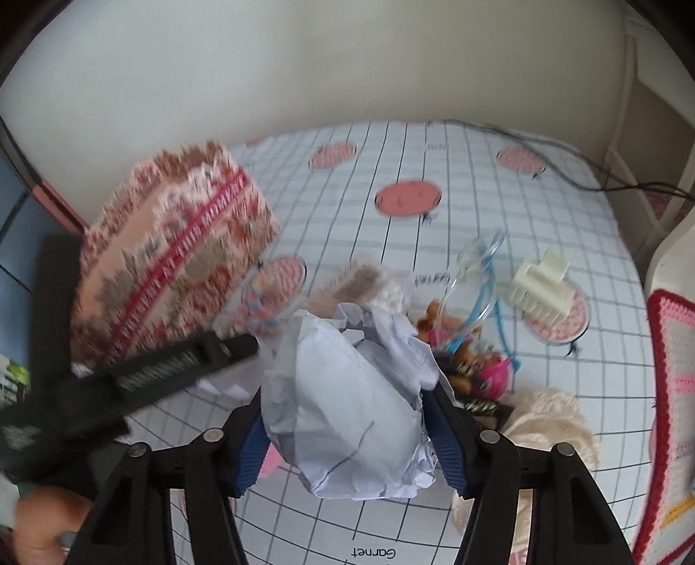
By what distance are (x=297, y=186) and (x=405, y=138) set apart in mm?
167

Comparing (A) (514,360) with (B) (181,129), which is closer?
(A) (514,360)

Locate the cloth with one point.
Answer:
(550, 420)

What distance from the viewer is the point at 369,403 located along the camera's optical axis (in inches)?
3.20

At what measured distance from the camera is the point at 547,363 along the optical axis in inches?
6.38

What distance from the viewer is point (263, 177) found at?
1.239 ft

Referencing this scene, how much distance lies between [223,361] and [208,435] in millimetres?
42

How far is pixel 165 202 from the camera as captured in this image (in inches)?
7.05

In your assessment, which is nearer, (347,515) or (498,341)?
(347,515)

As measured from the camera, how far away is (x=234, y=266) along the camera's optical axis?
258mm

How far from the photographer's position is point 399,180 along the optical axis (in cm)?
30.1

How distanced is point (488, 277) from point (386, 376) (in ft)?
0.533

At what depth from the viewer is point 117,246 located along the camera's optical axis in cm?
15.4

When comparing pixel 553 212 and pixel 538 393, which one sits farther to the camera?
pixel 553 212

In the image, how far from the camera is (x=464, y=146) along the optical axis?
317mm

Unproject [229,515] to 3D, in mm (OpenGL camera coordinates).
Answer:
(-28, -53, -42)

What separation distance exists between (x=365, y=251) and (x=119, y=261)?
0.701 feet

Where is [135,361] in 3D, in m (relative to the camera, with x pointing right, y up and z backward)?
(-0.082, -0.028, -0.080)
